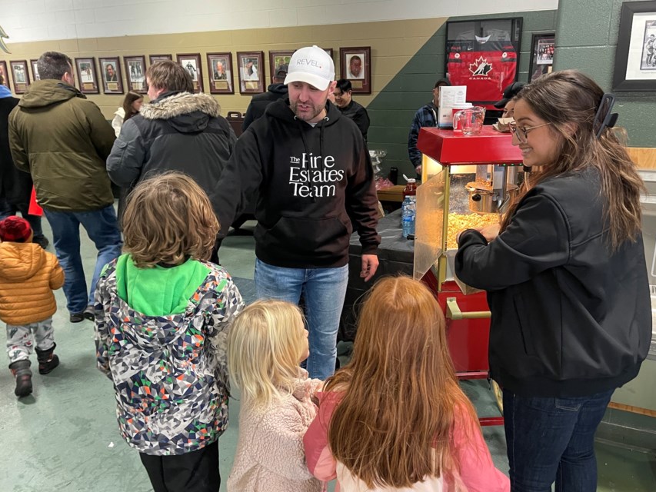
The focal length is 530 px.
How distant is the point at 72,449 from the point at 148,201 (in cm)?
160

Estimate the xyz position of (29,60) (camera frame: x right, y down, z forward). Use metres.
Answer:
(-4.58, -2.85, 8.24)

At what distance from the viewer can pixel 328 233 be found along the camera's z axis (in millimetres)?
2161

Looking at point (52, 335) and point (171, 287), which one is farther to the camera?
point (52, 335)

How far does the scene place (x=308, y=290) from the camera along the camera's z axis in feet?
7.47

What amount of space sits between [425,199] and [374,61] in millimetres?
4052

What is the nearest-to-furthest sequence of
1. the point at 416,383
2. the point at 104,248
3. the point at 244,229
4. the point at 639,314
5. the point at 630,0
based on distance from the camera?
the point at 416,383
the point at 639,314
the point at 630,0
the point at 104,248
the point at 244,229

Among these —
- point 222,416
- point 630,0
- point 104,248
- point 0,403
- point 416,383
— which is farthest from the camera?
point 104,248

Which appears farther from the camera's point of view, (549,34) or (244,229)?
(244,229)

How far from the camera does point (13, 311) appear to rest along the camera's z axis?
286 cm

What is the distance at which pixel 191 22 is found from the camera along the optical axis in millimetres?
6758

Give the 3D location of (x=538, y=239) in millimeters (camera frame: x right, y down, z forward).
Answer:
(500, -15, 1233)

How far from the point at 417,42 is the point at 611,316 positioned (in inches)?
193

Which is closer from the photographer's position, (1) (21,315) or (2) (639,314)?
(2) (639,314)

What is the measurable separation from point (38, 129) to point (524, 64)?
4.37 metres

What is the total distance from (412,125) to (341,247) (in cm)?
358

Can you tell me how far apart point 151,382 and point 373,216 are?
1.26 m

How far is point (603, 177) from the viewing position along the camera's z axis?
1243 millimetres

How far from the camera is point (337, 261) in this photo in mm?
2240

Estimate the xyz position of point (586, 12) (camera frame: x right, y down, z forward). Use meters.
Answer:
(1.02, -0.92, 2.05)

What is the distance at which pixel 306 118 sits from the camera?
2060mm

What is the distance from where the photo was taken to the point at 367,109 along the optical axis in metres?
6.11

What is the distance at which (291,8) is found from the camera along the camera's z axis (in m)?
6.12
